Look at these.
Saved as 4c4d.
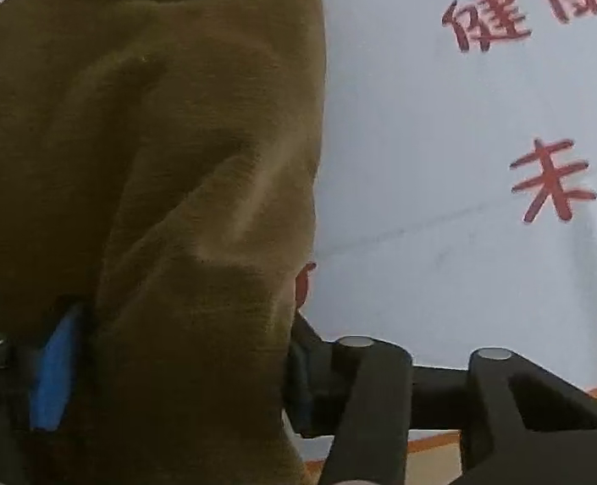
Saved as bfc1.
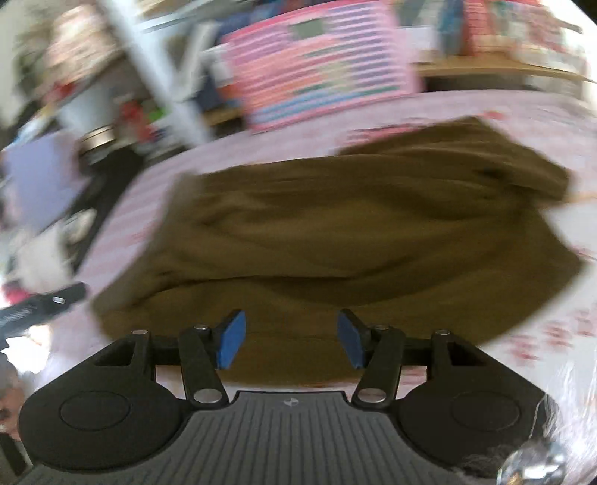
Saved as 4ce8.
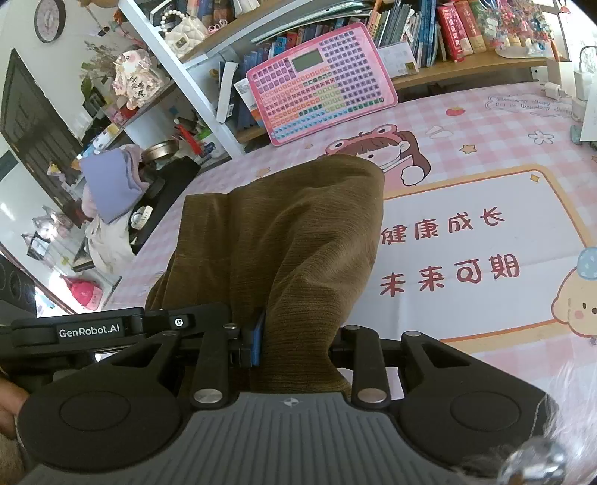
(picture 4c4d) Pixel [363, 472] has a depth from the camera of 2.6 inches.
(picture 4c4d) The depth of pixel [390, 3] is 8.6 inches.
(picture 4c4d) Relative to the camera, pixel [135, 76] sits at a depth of 5.7 inches.
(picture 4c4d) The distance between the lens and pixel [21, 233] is 5.4 inches.
